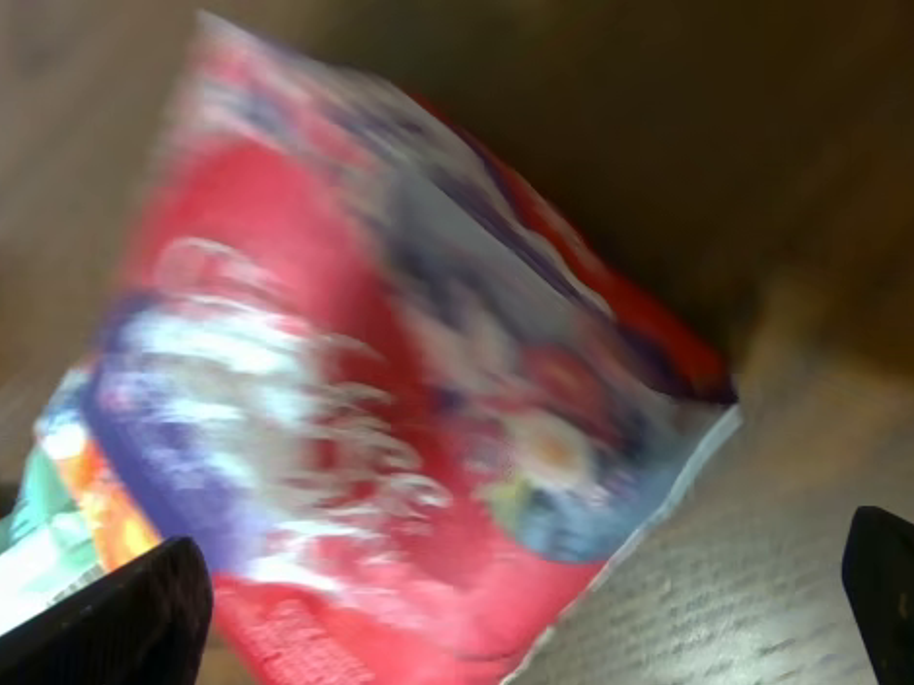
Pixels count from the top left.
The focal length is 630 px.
### Should the end effector go left or right so it's aligned with the package at (401, 407)?
Left, judging by the image.

### Gripper vs the package at (401, 407) in the camera picture: move up or move down to point straight at it?
Move up in the image.

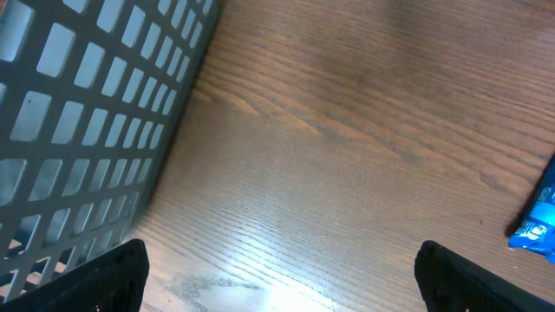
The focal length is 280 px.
### Should the end effector go left or right so it's aligned with the blue packet?
Right, judging by the image.

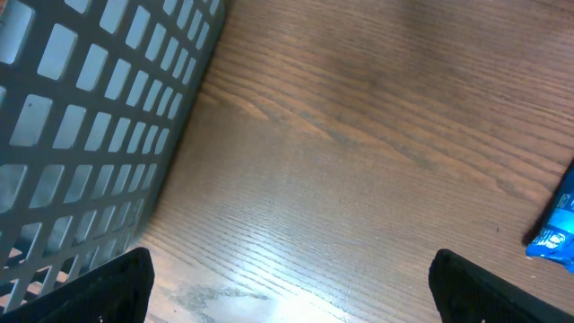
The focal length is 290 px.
### Should the end effector go left or right so it's aligned with the blue packet?
Right, judging by the image.

